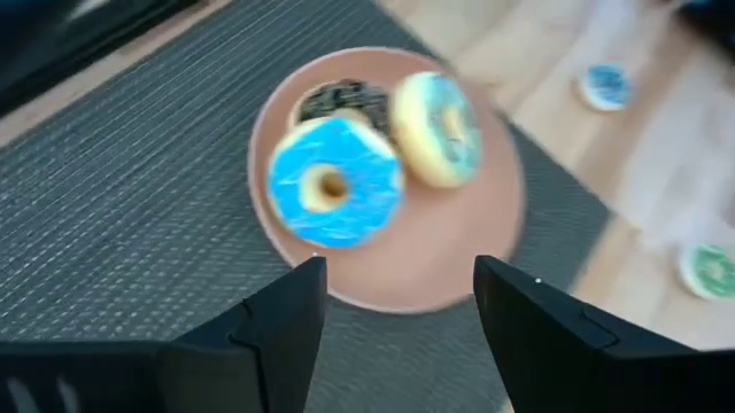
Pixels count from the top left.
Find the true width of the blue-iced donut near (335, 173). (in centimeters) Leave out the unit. 7.7
